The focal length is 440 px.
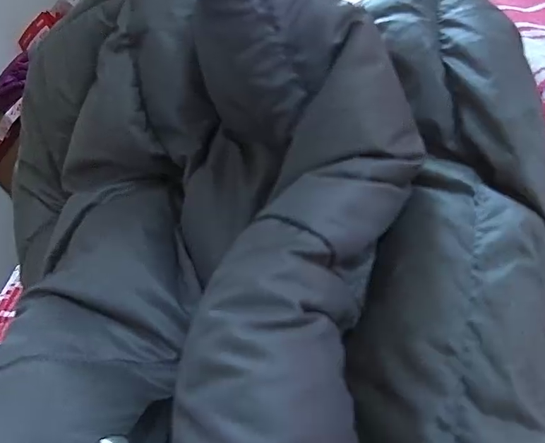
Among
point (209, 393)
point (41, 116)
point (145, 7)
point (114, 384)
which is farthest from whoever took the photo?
point (41, 116)

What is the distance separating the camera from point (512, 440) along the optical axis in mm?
64

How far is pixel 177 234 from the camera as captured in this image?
0.450 feet

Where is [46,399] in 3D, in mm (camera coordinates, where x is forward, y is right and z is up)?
(98, -61, -45)

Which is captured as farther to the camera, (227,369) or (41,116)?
(41,116)

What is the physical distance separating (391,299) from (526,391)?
1.37 inches

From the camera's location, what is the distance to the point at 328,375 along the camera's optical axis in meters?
0.08

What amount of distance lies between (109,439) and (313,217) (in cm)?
6.5

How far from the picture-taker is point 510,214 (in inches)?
3.56

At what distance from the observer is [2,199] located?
1.78m

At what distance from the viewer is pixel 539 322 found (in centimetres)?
7.8

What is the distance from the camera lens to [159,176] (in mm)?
144

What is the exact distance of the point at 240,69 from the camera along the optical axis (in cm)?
11.5

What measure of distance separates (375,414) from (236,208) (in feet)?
0.23

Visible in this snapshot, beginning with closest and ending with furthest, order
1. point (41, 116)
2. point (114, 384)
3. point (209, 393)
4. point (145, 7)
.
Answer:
point (209, 393) < point (114, 384) < point (145, 7) < point (41, 116)

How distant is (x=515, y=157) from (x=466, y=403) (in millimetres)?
59

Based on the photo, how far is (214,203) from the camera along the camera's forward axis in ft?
0.43

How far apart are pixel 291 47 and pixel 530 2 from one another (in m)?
0.23

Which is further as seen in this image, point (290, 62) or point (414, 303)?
point (290, 62)

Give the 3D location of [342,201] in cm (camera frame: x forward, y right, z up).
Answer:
(9.2, 1.5, 0.4)

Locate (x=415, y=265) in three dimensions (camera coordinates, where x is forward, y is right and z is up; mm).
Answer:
(91, 31, -9)

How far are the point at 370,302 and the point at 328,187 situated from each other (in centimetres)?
2.7

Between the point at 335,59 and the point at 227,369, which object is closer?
the point at 227,369
